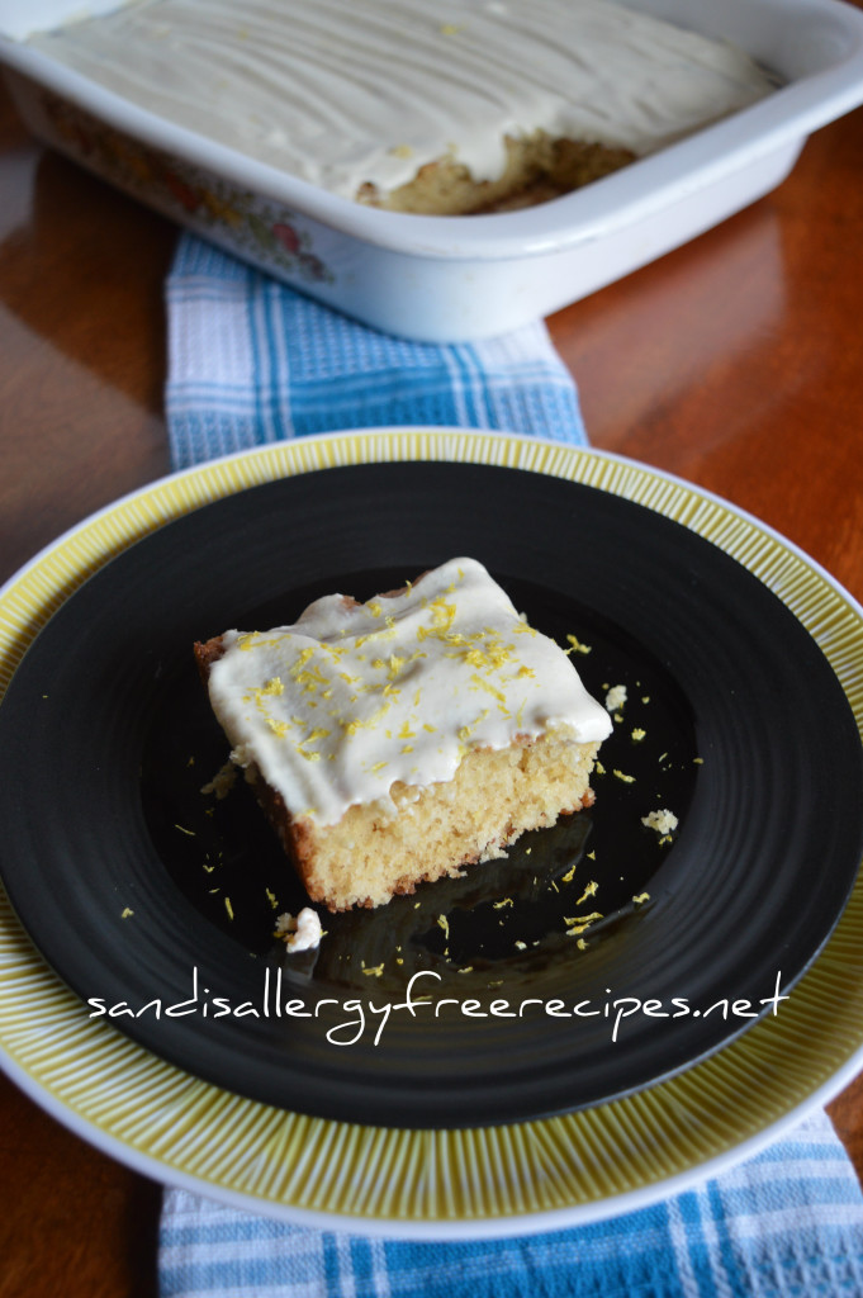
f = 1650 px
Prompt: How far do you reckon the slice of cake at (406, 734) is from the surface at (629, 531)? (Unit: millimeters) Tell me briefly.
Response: Close to 99 mm.

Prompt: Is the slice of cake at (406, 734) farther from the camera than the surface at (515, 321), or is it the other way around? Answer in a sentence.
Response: My answer is the surface at (515, 321).

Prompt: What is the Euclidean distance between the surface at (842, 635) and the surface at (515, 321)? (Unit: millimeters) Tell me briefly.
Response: Estimated: 165 mm.

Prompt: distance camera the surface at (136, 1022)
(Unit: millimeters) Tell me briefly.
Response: Looks like 333 mm.

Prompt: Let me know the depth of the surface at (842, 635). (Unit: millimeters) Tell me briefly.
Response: About 408 mm.

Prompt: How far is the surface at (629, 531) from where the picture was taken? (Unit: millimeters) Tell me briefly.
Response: Looks like 427 mm.

